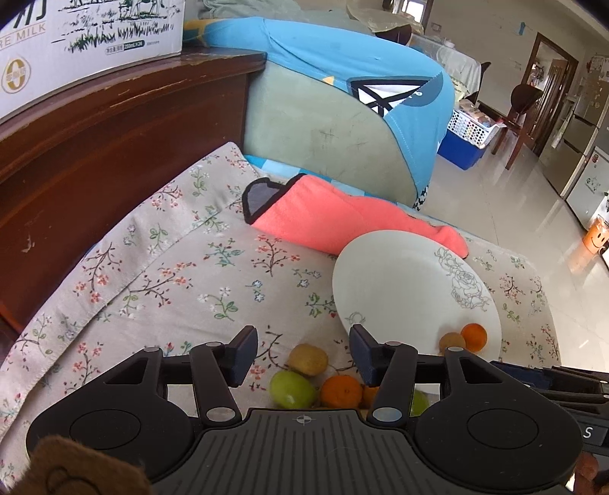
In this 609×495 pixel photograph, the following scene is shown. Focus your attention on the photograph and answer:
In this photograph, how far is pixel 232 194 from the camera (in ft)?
1.21

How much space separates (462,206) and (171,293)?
1324 millimetres

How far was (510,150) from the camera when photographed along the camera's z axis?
1.99m

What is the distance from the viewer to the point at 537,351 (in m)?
0.27

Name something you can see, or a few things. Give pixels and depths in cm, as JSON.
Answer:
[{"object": "green fruit", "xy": [292, 389], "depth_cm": 18.4}]

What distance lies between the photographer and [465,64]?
159.9 cm

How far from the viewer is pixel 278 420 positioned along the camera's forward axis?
0.194 ft

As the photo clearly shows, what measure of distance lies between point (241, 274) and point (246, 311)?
0.04 m

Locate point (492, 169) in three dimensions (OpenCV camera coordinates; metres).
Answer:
(1.434, -0.717, 1.746)

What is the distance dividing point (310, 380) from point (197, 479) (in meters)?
0.18

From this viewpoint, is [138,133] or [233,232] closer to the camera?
[138,133]

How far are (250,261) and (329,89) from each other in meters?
0.28

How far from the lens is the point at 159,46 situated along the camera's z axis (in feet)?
0.76

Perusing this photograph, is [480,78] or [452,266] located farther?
[480,78]

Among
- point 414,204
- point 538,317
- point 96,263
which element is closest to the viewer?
point 96,263

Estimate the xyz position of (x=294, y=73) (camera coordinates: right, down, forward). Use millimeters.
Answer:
(-16, -289, 363)

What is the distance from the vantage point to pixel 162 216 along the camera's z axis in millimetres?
284

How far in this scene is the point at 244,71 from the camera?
0.33 m
